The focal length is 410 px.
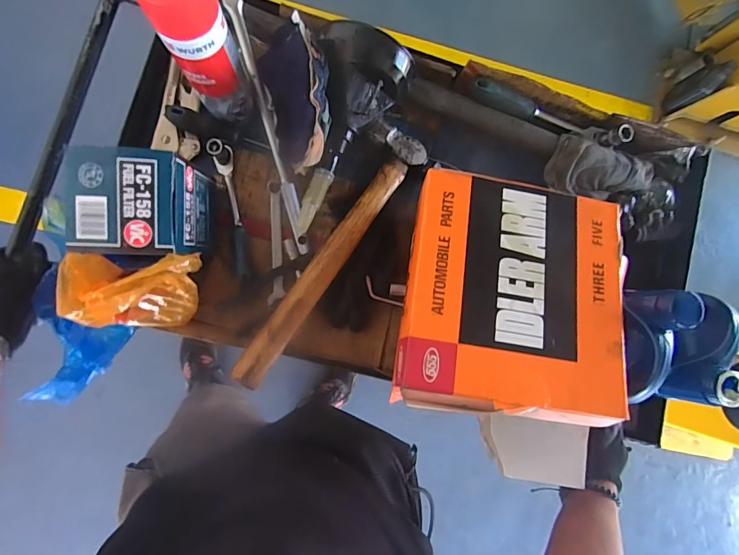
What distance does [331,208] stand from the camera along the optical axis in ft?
1.89

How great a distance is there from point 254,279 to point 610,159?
1.752 ft

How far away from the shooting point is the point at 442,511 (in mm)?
1363

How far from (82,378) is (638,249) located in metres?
0.76

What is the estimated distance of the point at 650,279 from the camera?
60.9 cm

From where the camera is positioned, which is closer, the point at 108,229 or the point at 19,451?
the point at 108,229

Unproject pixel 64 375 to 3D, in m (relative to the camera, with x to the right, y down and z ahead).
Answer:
(-0.326, 0.104, 0.437)

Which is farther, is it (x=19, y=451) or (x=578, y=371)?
(x=19, y=451)

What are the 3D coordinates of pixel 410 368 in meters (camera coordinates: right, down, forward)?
(0.039, 0.085, 0.385)

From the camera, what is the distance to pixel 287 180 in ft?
1.81

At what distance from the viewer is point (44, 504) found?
47.10 inches

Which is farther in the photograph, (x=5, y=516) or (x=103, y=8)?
(x=5, y=516)

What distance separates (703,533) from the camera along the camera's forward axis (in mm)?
1430

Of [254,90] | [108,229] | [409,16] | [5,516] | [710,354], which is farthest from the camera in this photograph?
[409,16]

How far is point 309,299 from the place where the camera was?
505 millimetres

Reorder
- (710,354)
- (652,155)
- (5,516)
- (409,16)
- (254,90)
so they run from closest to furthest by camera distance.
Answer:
1. (710,354)
2. (254,90)
3. (652,155)
4. (5,516)
5. (409,16)

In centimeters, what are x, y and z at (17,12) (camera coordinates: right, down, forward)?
(-130.0, -97.8, 151.5)

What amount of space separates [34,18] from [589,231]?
2.10m

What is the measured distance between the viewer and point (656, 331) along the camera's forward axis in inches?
16.69

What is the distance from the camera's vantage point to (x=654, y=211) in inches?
24.34

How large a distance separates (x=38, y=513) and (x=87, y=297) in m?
1.21

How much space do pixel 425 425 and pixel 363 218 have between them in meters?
1.06

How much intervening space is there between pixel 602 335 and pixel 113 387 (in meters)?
1.38
